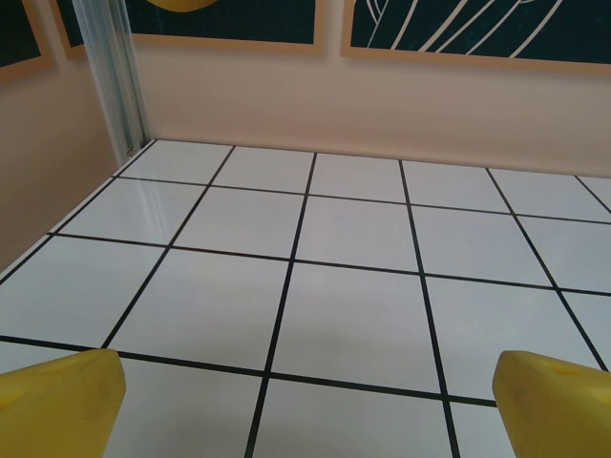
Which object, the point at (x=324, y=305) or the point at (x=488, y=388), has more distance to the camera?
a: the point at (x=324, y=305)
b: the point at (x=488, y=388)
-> a
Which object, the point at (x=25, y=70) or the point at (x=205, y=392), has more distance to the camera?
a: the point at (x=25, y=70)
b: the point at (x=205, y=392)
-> a
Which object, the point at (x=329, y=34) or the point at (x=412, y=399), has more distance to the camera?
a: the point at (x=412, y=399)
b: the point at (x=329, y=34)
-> b
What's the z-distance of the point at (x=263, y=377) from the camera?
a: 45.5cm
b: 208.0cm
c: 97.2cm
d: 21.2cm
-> d
